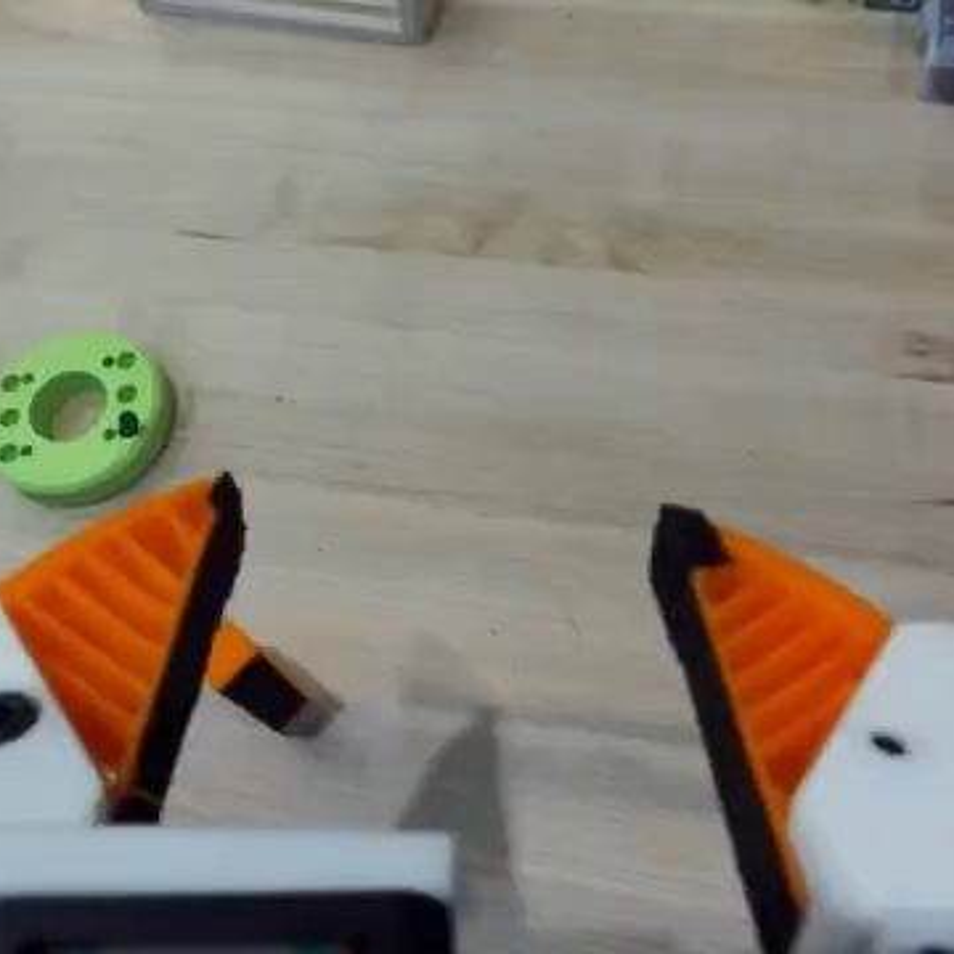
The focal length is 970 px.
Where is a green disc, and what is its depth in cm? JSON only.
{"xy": [86, 380], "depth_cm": 47.2}
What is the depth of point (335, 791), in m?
0.390
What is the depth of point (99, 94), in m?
0.575
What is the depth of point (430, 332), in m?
0.478
